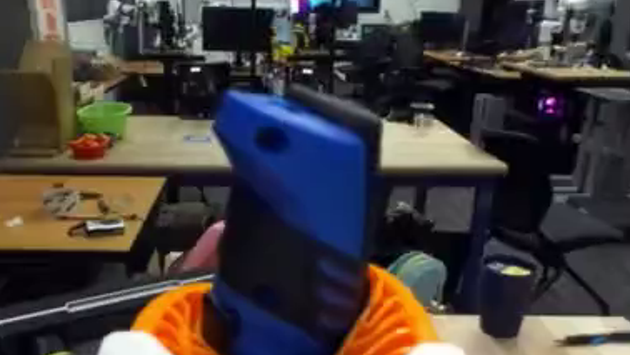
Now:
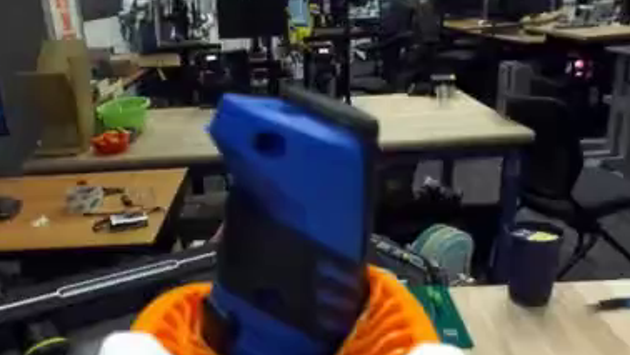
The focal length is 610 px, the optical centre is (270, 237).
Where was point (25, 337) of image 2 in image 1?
[32, 350]
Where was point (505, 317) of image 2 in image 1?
[477, 347]
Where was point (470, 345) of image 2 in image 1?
out of view
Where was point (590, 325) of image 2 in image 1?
out of view
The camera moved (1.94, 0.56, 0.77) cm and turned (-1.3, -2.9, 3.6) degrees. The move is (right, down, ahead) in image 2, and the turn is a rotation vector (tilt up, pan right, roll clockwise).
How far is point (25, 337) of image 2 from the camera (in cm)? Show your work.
Same point in image 1: (32, 350)
Lens distortion: small
Without the rotation = (32, 350) rotated by (1.3, 2.9, -3.6) degrees = (75, 347)
Parallax in x = 75 − 25 = 50 px
Pixels from centre = 75 − 270 = -195 px
Depth = (focal length × move right − pixels from centre × move ahead) ÷ parallax = (610 × 1.94 − (-195) × 0.77) ÷ 50 = (1183.4 − (-150.15)) ÷ 50 = 1333.55 ÷ 50 = 26.7 cm
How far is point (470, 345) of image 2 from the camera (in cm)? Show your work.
Same point in image 1: out of view, so can't triangulate
Depth by eye ≈ 82.2 cm
